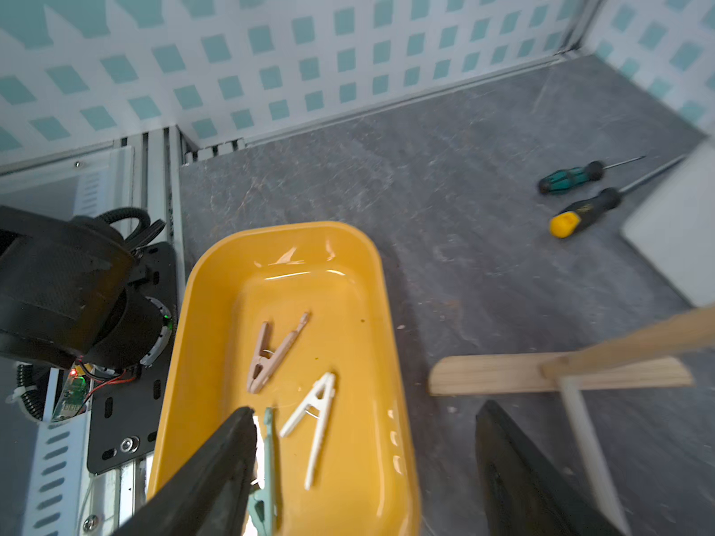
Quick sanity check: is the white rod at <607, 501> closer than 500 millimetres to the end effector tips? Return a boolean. True
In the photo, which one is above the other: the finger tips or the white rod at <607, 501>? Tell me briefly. In the photo, the finger tips are above the white rod at <607, 501>.
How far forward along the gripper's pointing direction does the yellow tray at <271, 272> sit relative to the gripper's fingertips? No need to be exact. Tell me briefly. About 213 millimetres.
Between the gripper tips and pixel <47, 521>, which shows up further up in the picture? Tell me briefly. In the picture, the gripper tips appear further up.
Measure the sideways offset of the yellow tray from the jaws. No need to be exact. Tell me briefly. Roughly 97 millimetres left.
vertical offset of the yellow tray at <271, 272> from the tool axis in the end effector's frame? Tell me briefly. The gripper should go 64 millimetres down.
